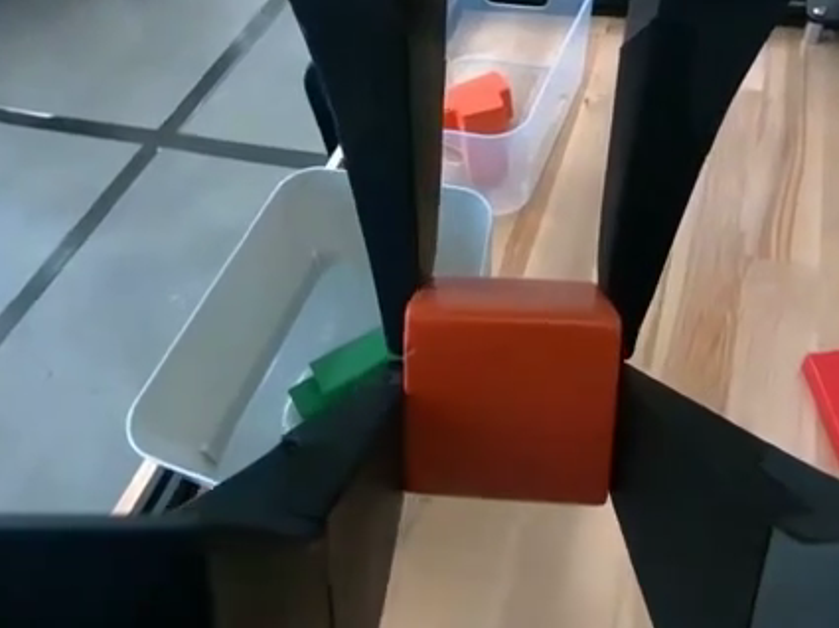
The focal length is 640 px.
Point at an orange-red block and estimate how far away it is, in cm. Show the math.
Pixel: (514, 338)
Edge pixels: (405, 384), (614, 394)
Size in the image = sqrt((614 - 405)**2 + (394 - 384)**2) = 209 px
True size ~ 3.0 cm
Distance = focal length * true size / size in the image = 640 * 3.0 / 209 = 9.2 cm
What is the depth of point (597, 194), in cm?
46.3
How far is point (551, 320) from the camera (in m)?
0.09
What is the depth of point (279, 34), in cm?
247.1
